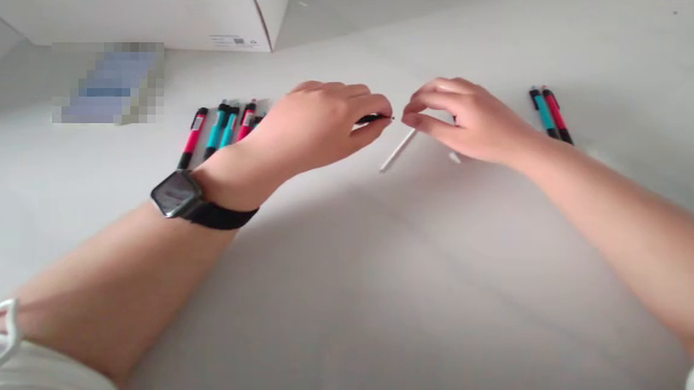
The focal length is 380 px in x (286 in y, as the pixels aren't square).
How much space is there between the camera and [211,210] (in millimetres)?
307

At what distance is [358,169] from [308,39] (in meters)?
0.290

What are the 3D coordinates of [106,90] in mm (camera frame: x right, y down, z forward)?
(-303, -173, 468)

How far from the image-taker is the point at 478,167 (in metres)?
0.417

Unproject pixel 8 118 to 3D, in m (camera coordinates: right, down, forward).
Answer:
(-0.411, -0.125, 0.475)

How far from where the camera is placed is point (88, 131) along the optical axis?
46.8 centimetres

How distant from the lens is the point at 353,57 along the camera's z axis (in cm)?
50.2

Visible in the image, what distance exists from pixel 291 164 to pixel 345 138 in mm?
54

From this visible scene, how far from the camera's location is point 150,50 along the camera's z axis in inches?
18.69

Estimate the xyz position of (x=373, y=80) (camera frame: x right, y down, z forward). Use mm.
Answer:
(36, -204, 482)

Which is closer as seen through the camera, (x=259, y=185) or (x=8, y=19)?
(x=259, y=185)

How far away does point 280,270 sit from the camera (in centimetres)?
40.5

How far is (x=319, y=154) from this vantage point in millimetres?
317

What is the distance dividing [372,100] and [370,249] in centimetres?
19.1

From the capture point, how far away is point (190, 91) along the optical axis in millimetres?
509

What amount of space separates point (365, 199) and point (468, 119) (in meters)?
0.156

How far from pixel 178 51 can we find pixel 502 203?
507 mm

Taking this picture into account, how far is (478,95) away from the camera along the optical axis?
329 millimetres

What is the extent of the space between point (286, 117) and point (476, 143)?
17.5 cm

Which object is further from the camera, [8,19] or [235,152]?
[8,19]

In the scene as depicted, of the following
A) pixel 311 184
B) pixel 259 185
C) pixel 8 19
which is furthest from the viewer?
pixel 8 19

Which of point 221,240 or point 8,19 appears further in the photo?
point 8,19

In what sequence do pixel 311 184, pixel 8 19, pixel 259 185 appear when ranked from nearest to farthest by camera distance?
pixel 259 185, pixel 311 184, pixel 8 19
